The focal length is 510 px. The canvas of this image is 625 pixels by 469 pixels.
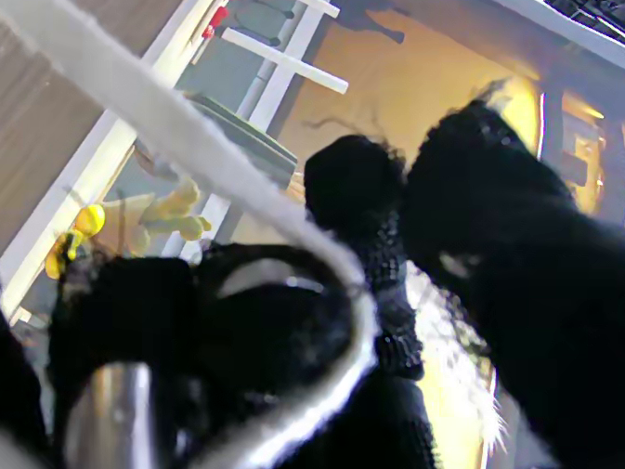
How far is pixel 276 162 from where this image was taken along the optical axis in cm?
57.5

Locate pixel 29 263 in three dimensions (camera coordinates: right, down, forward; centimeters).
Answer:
(-27.1, 2.9, 44.4)

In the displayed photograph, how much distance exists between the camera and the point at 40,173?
430mm

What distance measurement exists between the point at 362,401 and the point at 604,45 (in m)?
0.91

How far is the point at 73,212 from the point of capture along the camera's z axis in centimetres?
48.2

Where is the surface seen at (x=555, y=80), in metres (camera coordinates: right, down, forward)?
(0.339, -0.223, 0.820)

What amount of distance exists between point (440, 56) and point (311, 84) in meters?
0.21

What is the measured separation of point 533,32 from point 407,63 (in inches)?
9.18

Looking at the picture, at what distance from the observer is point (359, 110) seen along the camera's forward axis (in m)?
0.68

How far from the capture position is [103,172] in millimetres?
512

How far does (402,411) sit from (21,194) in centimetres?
40.7

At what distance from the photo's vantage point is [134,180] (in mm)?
524

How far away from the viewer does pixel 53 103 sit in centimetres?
38.6

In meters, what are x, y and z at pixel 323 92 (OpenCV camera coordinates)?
(0.011, -0.184, 0.672)

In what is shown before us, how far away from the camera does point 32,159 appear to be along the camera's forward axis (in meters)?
0.39

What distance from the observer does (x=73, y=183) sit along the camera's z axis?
1.601 ft

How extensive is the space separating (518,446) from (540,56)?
1.788 feet
